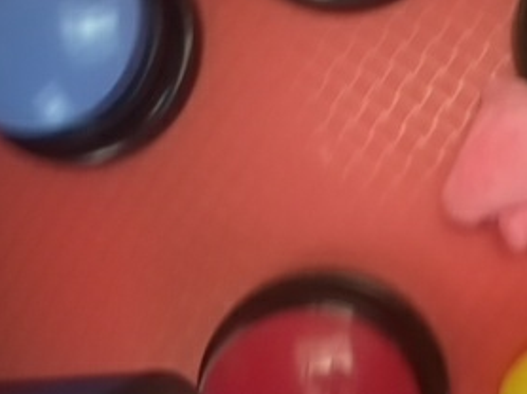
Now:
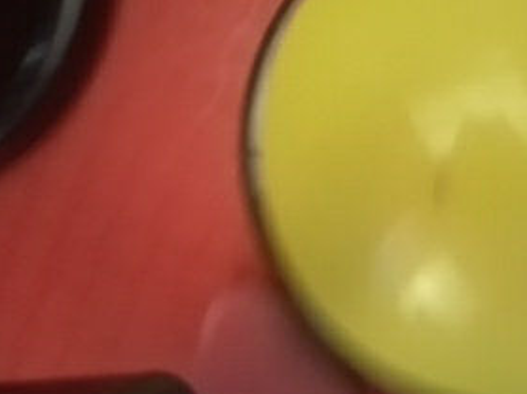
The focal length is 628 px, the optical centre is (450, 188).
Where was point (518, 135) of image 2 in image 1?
out of view
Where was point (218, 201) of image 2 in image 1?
[484, 42]
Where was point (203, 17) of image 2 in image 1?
out of view
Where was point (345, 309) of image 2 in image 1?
out of view
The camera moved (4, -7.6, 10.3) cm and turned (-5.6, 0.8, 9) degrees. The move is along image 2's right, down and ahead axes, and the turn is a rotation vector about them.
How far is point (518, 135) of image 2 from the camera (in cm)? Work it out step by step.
Same point in image 1: out of view, so can't triangulate
Depth ≈ 7.5 cm
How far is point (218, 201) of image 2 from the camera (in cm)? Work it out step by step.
Same point in image 1: (484, 42)
Lens distortion: small
Corrected for the turn = (484, 42) rotated by (5.6, -0.8, -9) degrees = (447, -27)
Parallax in x = 447 - 218 = 229 px
Pixels from centre = 447 - 450 = -3 px
Depth = (focal length * move right - pixels from centre * move ahead) / parallax = (628 * 4 - (-3) * 10.3) / 229 = (2512 - (-30.9)) / 229 = 2542.9 / 229 = 11.1 cm
